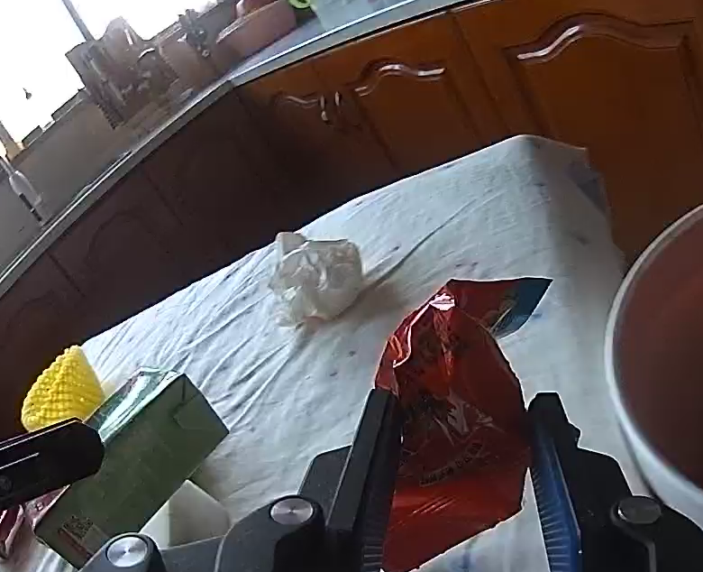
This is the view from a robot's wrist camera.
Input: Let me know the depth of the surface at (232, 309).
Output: About 531mm.
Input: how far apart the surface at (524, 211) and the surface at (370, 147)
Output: About 942mm.
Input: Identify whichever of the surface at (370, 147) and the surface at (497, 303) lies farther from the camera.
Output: The surface at (370, 147).
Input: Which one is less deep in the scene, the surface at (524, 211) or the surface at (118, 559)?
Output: The surface at (118, 559).
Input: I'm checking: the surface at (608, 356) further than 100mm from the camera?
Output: Yes.
